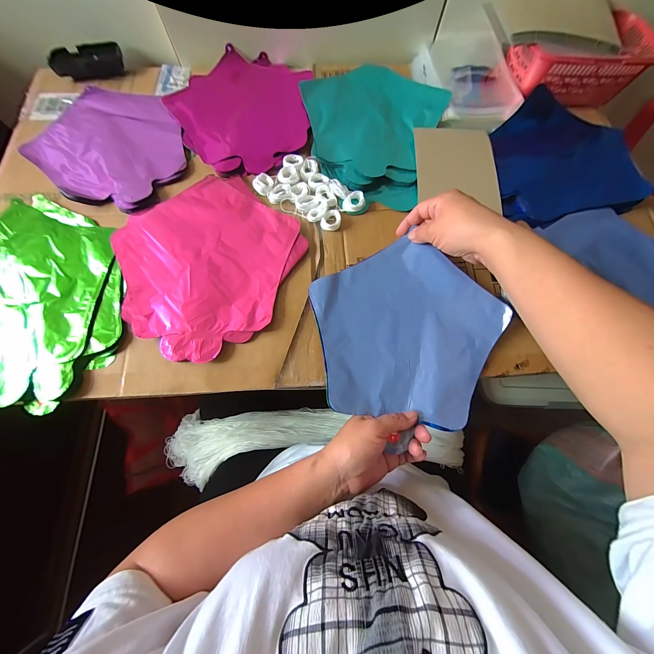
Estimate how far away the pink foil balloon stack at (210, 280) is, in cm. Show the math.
Edges: (121, 315), (300, 222)
Actual size ≈ 26.7 cm
Apparent size = sqrt((300 - 121)^2 + (315 - 222)^2) = 202 px
Focal length ≈ 280 px
Distance from the camera = focal length * actual size / apparent size = 280 * 26.7 / 202 = 37.0 cm
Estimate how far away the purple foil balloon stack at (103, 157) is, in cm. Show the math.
Edges: (57, 189), (161, 97)
Actual size ≈ 20.8 cm
Apparent size = sqrt((161 - 57)^2 + (189 - 97)^2) = 139 px
Distance from the camera = focal length * actual size / apparent size = 280 * 20.8 / 139 = 41.9 cm
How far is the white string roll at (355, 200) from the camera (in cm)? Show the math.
Edges: (341, 203), (366, 203)
Actual size ≈ 3.4 cm
Apparent size = 366 - 341 = 25 px
Distance from the camera = focal length * actual size / apparent size = 280 * 3.4 / 25 = 38.1 cm
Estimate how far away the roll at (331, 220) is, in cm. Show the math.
Edges: (331, 209), (330, 231)
Actual size ≈ 3.0 cm
Apparent size = sqrt((331 - 330)^2 + (231 - 209)^2) = 22 px
Distance from the camera = focal length * actual size / apparent size = 280 * 3.0 / 22 = 38.2 cm
